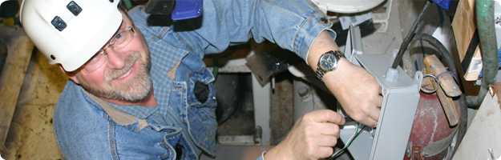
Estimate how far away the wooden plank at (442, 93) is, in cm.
91.0
